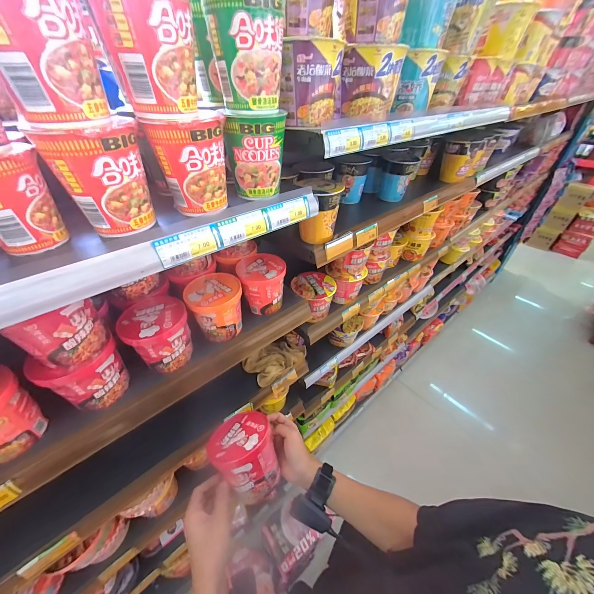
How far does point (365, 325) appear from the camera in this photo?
1053mm

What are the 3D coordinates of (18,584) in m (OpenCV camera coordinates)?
(-0.513, 0.529, 0.475)

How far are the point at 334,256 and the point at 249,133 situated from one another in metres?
0.320

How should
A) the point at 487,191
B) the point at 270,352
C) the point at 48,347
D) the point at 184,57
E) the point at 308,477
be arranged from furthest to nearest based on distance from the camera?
1. the point at 487,191
2. the point at 270,352
3. the point at 308,477
4. the point at 48,347
5. the point at 184,57

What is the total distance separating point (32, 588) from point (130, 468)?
0.849 feet

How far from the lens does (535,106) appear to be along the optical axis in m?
1.001

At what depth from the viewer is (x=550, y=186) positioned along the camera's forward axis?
2.030m

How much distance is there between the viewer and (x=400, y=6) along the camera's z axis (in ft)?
1.349

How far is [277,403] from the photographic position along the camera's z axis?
93.0cm

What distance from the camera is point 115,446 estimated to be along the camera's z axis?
2.525 ft

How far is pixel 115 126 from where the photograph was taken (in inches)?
11.25

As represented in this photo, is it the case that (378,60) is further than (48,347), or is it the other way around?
(378,60)

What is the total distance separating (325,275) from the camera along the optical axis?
2.589 ft

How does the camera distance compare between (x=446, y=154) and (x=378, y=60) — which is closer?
(x=378, y=60)

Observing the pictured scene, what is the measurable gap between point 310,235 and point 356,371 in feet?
2.954

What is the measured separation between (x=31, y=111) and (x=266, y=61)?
267mm

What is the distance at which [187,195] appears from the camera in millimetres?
379

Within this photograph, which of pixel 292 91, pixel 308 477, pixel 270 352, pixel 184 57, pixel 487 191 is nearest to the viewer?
pixel 184 57

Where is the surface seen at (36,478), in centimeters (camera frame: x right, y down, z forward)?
(-40.3, 28.1, 39.9)

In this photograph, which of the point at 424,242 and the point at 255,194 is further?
the point at 424,242

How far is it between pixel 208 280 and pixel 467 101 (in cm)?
84.4

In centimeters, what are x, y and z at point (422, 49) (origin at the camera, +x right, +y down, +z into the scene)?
(23.8, -47.0, 48.9)

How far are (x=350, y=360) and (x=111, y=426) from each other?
961mm
